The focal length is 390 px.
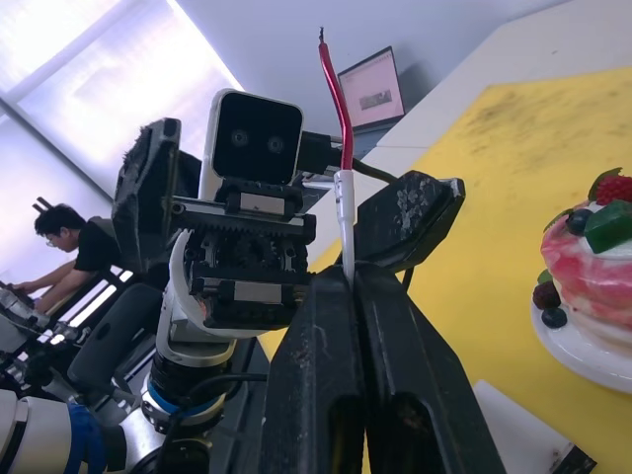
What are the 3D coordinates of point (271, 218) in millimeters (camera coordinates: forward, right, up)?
(167, -20, 8)

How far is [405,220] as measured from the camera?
0.401 ft

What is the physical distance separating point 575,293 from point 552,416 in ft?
0.24

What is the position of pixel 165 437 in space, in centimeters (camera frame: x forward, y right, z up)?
(30.7, -12.3, -16.1)

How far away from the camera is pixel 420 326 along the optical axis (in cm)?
7.1

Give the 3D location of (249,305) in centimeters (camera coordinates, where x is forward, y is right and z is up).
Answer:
(15.1, -2.7, -2.7)

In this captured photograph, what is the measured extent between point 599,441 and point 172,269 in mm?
231

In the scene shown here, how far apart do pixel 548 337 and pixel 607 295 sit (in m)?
0.06

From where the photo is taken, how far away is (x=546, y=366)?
0.24 m

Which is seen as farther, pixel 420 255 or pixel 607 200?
pixel 607 200

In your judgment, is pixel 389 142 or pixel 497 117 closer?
pixel 497 117

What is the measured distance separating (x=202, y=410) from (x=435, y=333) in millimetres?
292

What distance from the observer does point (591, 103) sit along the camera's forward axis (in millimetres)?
408

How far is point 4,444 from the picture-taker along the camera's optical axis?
0.24 metres

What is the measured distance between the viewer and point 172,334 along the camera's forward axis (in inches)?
11.07

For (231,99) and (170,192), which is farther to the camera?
(231,99)

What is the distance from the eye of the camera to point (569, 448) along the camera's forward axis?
0.20m

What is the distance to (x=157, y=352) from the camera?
29.8 centimetres

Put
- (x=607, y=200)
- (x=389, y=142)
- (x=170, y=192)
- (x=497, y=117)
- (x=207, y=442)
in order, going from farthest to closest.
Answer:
1. (x=389, y=142)
2. (x=497, y=117)
3. (x=207, y=442)
4. (x=607, y=200)
5. (x=170, y=192)

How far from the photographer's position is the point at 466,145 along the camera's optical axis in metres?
0.52

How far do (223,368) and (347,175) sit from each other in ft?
0.81

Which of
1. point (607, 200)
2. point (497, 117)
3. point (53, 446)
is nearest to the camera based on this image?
point (607, 200)

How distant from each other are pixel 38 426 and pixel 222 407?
0.417 feet
